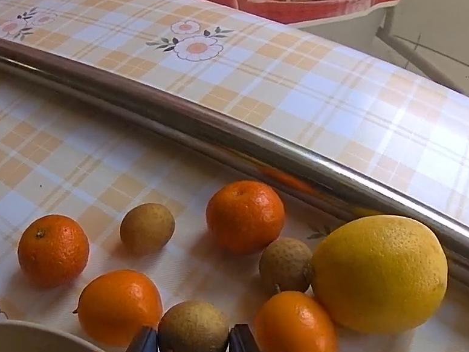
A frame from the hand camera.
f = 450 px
Q: If the yellow-green fruit at pixel (380, 271) rested centered on top of the small brown fruit at pixel (148, 225), would it hide the small brown fruit at pixel (148, 225) from a camera looking straight down?
A: yes
Q: Suppose someone mistakenly exchanged the positions of the small brown fruit at pixel (148, 225) and the shiny silver metal bar at pixel (336, 189). Would the shiny silver metal bar at pixel (336, 189) end up on the left or right of the small brown fruit at pixel (148, 225) from this camera's view?
A: left
Q: Suppose the right arm holds the small brown fruit at pixel (148, 225) and the left arm holds the yellow-green fruit at pixel (380, 271), each across its width. Which arm has its fingers farther apart, left arm or right arm?
A: left arm
Q: Which horizontal direction in the image must a gripper holding the shiny silver metal bar at pixel (336, 189) go to deliver it to the small brown fruit at pixel (148, 225), left or right?
A: left
